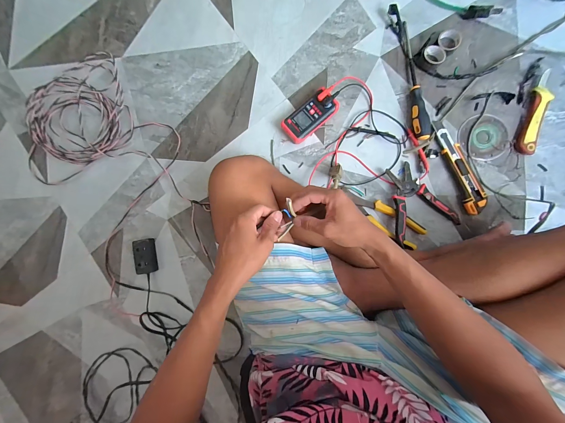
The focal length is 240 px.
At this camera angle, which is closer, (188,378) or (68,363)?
(188,378)

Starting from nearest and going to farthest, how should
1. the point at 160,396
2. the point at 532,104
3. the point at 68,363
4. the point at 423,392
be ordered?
the point at 160,396, the point at 423,392, the point at 532,104, the point at 68,363

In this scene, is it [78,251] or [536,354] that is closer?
[536,354]

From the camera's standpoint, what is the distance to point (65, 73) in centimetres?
61.2

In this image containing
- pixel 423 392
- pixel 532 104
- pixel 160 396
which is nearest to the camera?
pixel 160 396

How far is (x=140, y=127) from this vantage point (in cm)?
58.3

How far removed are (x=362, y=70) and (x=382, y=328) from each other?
0.514 metres

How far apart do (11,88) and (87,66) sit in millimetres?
231

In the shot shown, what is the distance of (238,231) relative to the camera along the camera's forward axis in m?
0.315

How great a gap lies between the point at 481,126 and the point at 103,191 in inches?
33.67

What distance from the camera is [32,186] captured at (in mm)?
622

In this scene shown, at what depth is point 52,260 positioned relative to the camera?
0.604 m

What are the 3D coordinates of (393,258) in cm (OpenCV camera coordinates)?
(15.1, 6.4, 32.5)

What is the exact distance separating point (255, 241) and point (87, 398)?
645 mm

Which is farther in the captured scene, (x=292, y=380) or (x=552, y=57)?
(x=552, y=57)

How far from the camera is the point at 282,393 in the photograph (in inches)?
13.62

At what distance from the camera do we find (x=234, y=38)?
56.3 centimetres

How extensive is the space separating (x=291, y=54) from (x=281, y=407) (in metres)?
0.670

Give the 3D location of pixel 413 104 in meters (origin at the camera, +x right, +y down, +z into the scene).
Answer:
(0.269, -0.220, 0.489)

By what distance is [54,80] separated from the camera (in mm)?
611

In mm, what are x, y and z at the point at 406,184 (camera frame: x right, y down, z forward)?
(254, -56, 487)

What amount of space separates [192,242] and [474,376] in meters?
0.527

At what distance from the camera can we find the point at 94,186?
1.937 ft
